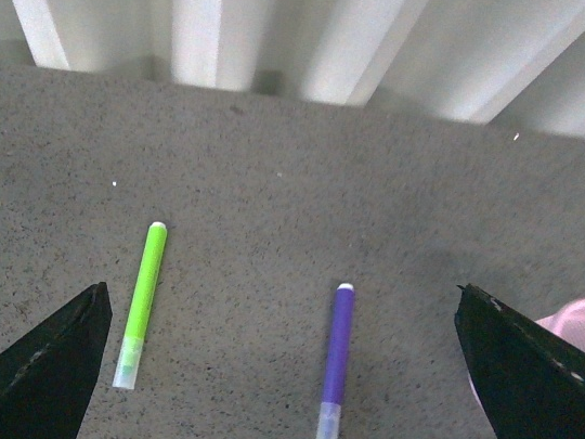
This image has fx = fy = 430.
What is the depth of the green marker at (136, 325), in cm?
34.0
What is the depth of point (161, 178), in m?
0.410
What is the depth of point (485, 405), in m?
0.091
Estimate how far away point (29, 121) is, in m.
0.419
